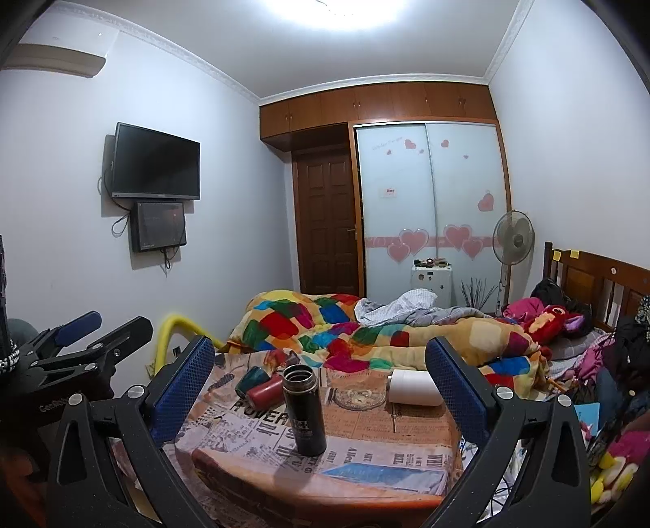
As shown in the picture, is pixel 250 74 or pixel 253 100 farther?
pixel 253 100

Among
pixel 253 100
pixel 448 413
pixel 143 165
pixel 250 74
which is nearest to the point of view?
pixel 448 413

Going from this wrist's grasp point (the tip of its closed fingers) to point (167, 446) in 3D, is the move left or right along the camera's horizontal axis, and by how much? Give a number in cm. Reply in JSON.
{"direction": "left", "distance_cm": 37.8}

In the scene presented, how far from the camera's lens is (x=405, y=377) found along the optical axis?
0.514 metres

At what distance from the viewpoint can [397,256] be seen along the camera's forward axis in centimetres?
234.1

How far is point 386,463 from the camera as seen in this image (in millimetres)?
362

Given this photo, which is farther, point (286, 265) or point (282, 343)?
point (286, 265)

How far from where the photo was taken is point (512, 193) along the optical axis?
178.3 centimetres

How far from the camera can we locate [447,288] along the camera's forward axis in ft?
6.229

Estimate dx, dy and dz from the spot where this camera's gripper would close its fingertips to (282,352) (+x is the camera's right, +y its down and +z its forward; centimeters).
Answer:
(-13.1, 27.4, 76.4)

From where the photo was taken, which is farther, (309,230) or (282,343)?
(309,230)

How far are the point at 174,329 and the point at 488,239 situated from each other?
8.982 feet

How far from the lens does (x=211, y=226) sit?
1.860 m

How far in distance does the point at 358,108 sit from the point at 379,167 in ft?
2.198

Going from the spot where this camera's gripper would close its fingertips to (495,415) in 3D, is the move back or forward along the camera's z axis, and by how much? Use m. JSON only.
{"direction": "back", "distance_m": 0.067}

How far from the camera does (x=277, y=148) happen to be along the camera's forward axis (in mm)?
2899

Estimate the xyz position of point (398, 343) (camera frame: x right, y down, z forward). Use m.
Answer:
(0.337, 0.312, 0.974)

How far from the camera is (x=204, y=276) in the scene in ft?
5.849

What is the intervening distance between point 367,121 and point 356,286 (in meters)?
1.946

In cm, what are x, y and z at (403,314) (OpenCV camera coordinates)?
(39.5, 21.3, 109.6)

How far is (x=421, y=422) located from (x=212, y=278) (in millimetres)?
1793

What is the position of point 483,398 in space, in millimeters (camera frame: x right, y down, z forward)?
(63, 49, 70)

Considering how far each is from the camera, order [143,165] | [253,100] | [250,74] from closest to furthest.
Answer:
[143,165]
[250,74]
[253,100]

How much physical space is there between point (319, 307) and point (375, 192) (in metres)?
1.450

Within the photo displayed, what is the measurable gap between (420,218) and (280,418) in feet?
7.065

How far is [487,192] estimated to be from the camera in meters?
1.918

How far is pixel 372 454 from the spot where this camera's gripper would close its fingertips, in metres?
0.437
